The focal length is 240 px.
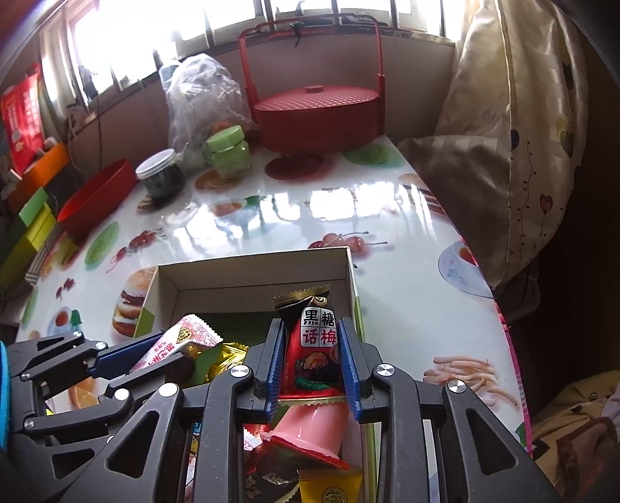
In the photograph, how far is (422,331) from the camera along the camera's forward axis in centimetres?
14.2

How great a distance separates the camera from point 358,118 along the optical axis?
295 mm

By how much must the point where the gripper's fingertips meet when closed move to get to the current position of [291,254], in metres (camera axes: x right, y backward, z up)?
(-0.012, -0.026, 0.042)

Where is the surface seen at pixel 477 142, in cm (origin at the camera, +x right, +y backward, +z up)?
(34.7, -35.1, 24.9)

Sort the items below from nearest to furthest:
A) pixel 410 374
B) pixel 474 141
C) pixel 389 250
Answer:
1. pixel 410 374
2. pixel 389 250
3. pixel 474 141

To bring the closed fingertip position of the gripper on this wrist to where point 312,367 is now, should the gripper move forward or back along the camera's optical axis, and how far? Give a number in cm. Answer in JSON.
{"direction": "back", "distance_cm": 2.6}

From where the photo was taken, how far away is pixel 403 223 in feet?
0.683

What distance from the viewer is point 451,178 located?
411 mm

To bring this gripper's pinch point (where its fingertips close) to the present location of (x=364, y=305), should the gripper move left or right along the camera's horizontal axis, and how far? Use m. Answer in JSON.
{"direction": "right", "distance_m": 0.037}

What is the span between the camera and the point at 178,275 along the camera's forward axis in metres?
0.168

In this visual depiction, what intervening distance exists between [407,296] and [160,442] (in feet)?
0.544

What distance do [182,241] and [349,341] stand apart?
0.714 feet

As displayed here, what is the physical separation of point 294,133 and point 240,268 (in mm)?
237

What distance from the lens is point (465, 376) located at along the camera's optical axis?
11.6cm

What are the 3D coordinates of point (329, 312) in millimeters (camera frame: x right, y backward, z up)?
(10, -115, -24)

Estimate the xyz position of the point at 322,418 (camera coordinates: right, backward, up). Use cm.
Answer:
(0.6, -9.1, -7.0)

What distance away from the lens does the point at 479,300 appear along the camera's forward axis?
147mm

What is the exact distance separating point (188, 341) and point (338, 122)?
31.5 centimetres

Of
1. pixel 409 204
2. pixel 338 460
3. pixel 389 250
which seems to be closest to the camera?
pixel 338 460

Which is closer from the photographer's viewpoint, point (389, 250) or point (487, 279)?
point (389, 250)

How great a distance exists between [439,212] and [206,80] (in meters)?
0.401

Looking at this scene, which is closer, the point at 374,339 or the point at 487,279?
the point at 374,339

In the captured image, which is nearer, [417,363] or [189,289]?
[417,363]

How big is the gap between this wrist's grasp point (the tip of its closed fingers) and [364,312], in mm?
47

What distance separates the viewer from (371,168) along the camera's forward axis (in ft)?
0.921

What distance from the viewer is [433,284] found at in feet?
0.536
